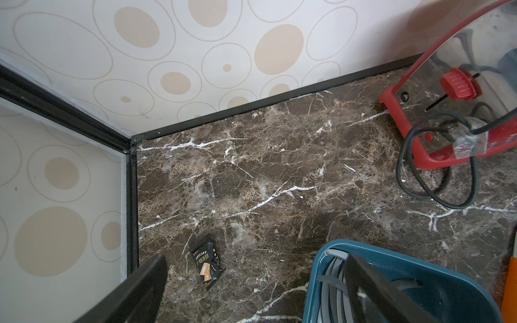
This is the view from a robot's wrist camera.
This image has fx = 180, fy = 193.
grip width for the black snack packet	1.6 in
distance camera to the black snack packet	13.6 in
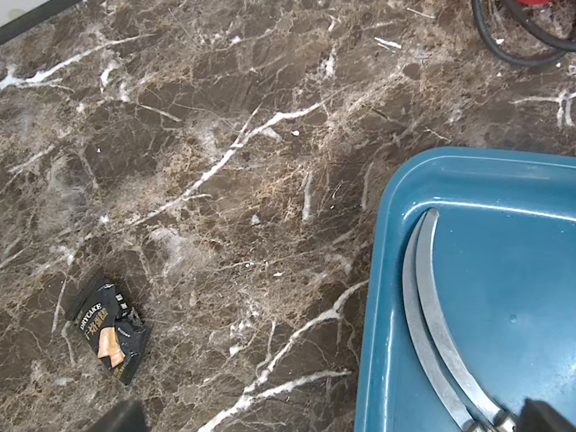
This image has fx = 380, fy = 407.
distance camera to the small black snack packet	12.1 in
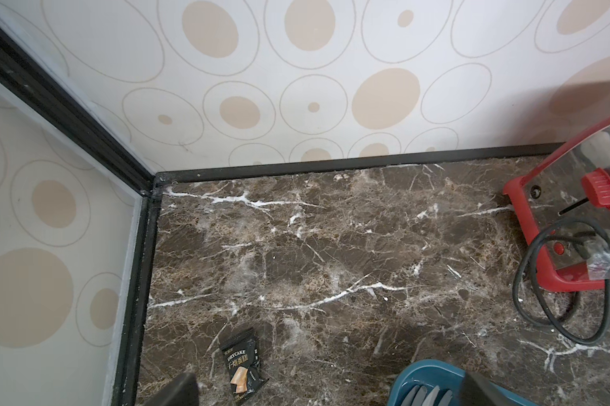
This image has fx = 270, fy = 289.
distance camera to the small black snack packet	14.1 in
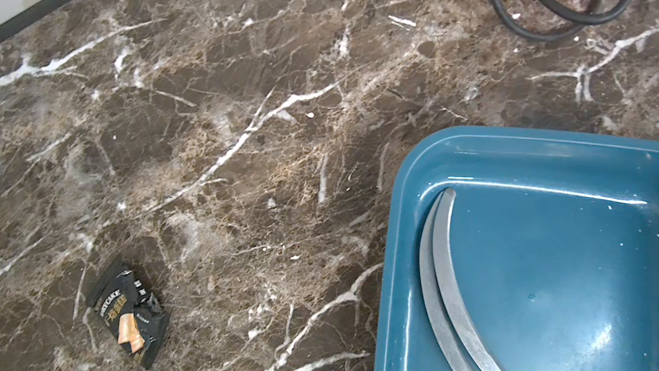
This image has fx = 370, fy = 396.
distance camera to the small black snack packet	12.0 in
